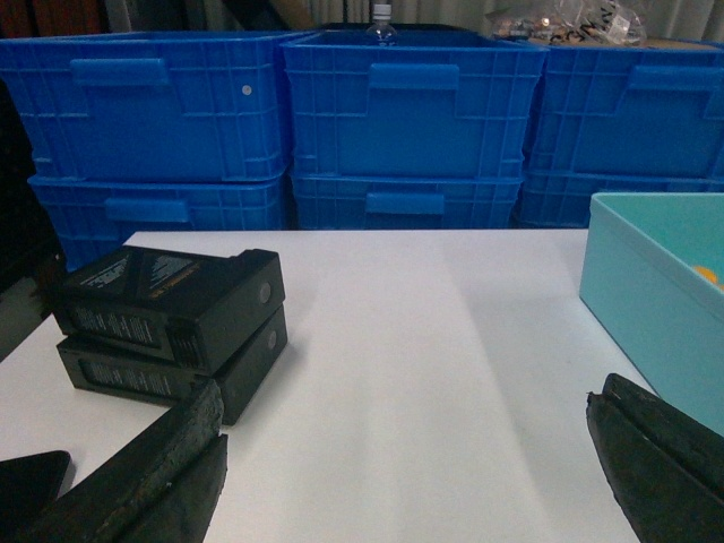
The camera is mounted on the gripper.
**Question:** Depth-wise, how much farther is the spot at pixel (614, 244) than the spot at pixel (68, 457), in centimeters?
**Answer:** 9.9 cm behind.

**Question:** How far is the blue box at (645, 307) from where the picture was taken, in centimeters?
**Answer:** 33.6 cm from the camera.

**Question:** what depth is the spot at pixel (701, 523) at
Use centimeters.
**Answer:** About 7.4 cm from the camera.

